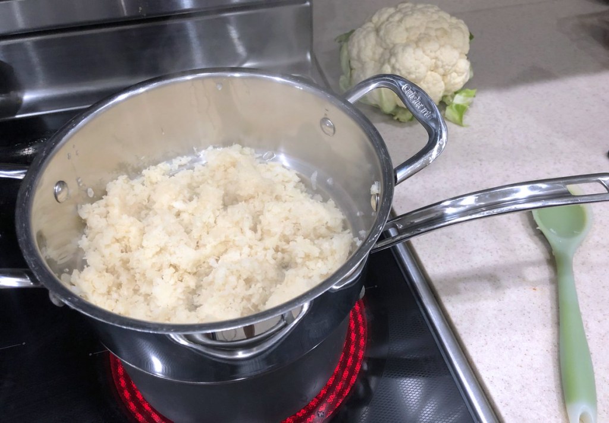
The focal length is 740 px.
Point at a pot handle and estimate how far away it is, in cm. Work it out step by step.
Position in the image: (244, 344)
Edges: (175, 341), (310, 307)
Size in the image = √((310 − 175)² + (341 − 307)²) = 139 px
Physical size ≈ 7.6 cm
Depth = focal length × physical size ÷ size in the image = 740 × 7.6 ÷ 139 = 40.5 cm
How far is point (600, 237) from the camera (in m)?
0.577
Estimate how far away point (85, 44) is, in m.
0.604
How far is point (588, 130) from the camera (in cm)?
66.7
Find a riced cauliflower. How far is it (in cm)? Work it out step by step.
Position in the image: (207, 240)
Edges: (64, 276), (347, 225)
Size in the image = √((347 − 64)² + (276 − 225)²) = 288 px
Physical size ≈ 20.0 cm
Depth = focal length × physical size ÷ size in the image = 740 × 20.0 ÷ 288 = 51.4 cm
